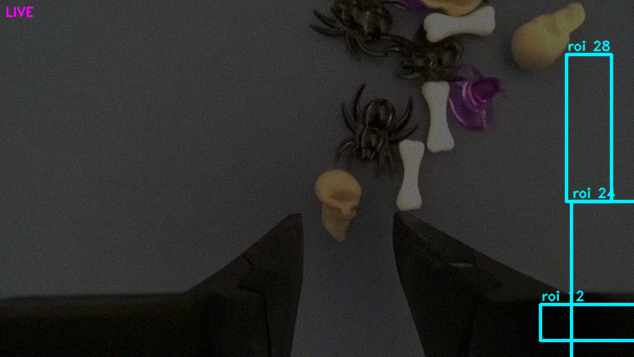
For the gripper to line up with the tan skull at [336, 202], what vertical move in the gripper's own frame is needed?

1.1 centimeters up

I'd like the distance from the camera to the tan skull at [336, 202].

approximately 10.8 centimeters

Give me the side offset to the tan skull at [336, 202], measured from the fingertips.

0.4 centimeters left

